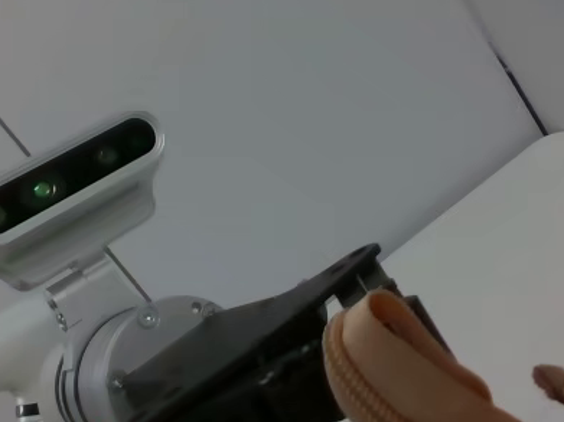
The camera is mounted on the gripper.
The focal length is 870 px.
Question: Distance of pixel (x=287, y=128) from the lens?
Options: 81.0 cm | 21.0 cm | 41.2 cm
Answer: 81.0 cm

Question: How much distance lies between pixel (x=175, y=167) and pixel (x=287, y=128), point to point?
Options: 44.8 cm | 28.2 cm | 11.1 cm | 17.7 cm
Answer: 11.1 cm

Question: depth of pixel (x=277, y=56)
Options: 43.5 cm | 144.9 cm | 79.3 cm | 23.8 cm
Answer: 79.3 cm

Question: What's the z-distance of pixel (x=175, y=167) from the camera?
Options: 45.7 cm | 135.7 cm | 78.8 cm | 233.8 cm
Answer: 78.8 cm

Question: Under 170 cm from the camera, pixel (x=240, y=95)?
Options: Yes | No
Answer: Yes

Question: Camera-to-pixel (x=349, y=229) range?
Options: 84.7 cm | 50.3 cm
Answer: 84.7 cm

